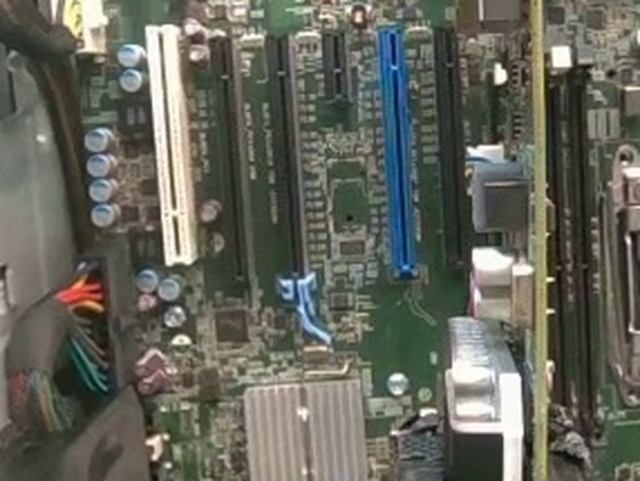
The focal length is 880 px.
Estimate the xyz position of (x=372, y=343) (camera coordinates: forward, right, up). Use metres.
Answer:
(0.343, 0.021, -0.039)

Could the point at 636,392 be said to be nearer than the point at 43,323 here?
No

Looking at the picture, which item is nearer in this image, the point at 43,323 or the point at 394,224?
the point at 43,323

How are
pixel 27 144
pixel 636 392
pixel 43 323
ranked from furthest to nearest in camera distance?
pixel 636 392
pixel 27 144
pixel 43 323

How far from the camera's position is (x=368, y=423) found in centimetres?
34.7

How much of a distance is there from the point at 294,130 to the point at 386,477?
0.458ft

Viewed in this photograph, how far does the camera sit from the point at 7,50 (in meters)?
0.297

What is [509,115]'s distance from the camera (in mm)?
320

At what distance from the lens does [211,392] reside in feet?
1.142

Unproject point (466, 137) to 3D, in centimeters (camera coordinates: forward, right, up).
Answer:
(32.8, 5.6, 3.9)

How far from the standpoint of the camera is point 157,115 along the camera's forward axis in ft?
1.064

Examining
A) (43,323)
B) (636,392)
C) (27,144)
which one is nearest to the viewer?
(43,323)

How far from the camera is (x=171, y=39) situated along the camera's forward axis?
0.320m

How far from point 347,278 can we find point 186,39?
0.106 m

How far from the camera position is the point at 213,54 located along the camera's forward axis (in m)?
0.327

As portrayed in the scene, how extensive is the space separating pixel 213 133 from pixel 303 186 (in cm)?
3.8

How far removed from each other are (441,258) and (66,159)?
0.143 meters

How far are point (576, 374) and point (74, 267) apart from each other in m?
0.189

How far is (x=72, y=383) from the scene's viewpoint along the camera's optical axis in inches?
11.97

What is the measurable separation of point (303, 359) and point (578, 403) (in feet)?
0.355

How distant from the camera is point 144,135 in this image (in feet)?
1.101

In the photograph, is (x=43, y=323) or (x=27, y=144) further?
(x=27, y=144)

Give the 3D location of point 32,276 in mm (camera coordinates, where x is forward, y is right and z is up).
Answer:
(307, -93, -11)
